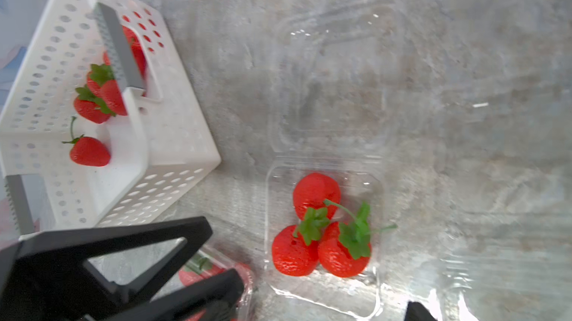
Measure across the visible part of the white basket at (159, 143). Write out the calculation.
True size ≈ 22.5 cm
Edges: (31, 41), (180, 196)
Size in the image = √((180 − 31)² + (196 − 41)²) = 215 px
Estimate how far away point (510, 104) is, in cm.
16.1
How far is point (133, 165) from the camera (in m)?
0.34
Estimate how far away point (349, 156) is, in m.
0.21
